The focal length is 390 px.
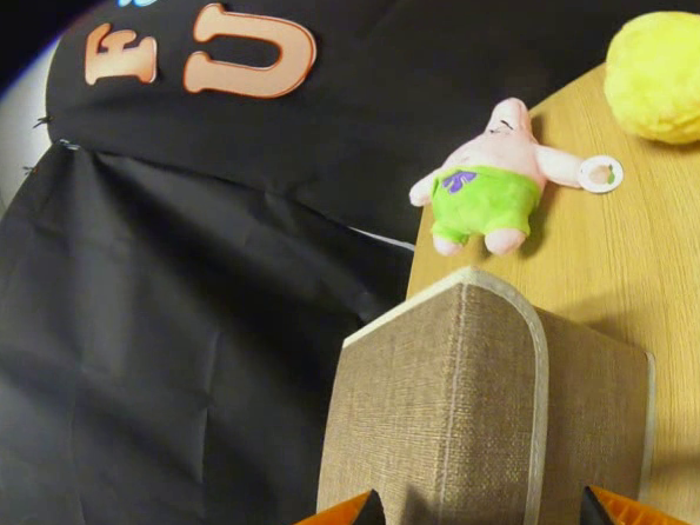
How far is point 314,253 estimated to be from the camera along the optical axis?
42.58 inches

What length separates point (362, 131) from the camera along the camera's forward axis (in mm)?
869

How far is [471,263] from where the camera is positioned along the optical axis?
0.537m

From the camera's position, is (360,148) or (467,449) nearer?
(467,449)

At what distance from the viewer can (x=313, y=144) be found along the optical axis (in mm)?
945

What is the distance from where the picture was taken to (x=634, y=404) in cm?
18.8

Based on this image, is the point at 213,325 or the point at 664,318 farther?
the point at 213,325

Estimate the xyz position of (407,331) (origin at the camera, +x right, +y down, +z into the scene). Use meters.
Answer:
(0.031, 0.042, 0.204)

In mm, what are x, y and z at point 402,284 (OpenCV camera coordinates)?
(151, 71, 1103)

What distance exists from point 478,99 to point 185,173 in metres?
0.852

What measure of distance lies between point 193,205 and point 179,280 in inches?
9.95

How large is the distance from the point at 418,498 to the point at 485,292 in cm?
10.7

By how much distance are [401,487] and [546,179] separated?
15.53 inches

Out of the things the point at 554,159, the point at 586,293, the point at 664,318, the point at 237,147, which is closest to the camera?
the point at 664,318

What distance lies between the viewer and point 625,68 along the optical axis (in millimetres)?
217

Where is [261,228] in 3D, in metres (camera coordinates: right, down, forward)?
(-0.254, -0.115, 1.086)

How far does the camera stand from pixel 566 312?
330 mm

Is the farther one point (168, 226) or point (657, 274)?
point (168, 226)

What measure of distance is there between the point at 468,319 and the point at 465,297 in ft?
0.039

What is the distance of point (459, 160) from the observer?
43.6 centimetres

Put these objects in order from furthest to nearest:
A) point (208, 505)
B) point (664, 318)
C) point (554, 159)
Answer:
point (208, 505) > point (554, 159) > point (664, 318)

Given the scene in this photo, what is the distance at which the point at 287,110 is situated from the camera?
0.857 m

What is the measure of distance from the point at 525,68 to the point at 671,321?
58.2 cm
